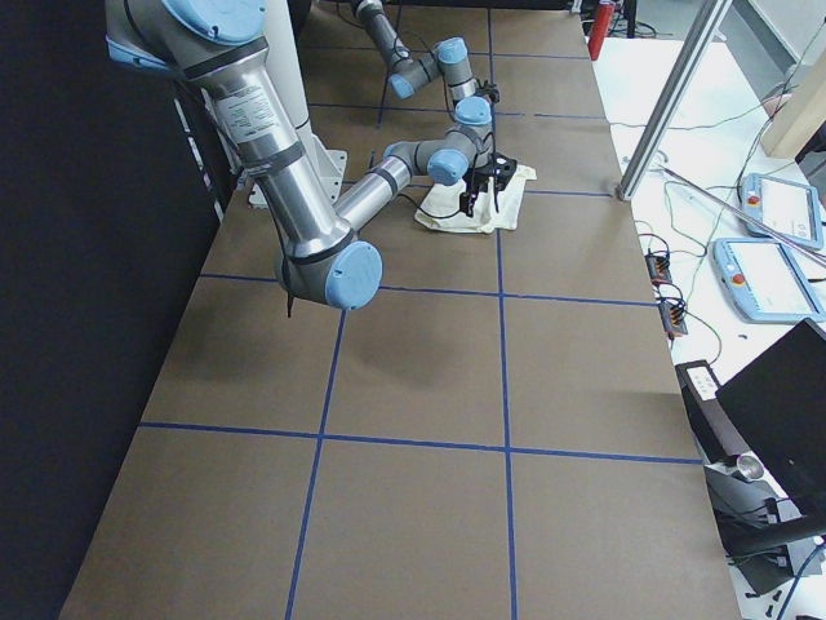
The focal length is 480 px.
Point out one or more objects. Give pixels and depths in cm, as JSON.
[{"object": "red fire extinguisher", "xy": [603, 20], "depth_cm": 196.4}, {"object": "aluminium frame post", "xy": [667, 97], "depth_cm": 116.4}, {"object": "silver metal cup", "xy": [749, 465], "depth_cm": 106.6}, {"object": "wooden board", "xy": [800, 115], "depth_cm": 158.9}, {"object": "black monitor", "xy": [778, 401], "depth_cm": 86.4}, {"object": "white power strip box", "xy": [705, 384], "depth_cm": 113.1}]
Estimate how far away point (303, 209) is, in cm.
71.6
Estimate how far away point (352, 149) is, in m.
1.575
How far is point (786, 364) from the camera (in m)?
0.833
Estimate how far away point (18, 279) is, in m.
0.743
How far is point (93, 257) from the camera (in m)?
0.910
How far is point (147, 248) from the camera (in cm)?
109.7
